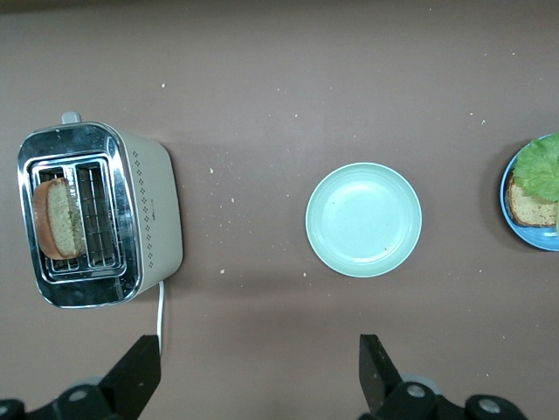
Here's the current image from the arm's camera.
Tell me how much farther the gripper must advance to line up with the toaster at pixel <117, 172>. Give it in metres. That'd be 0.284 metres.
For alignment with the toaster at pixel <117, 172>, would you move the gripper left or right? I'm going with left.
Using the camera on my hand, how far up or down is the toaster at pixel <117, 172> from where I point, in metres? I'd say 0.091 metres up.
